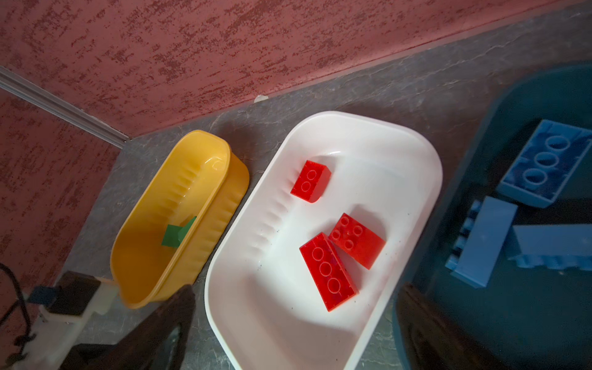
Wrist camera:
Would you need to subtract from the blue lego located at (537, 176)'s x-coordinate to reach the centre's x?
yes
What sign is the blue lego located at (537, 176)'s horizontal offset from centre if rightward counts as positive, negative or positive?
positive
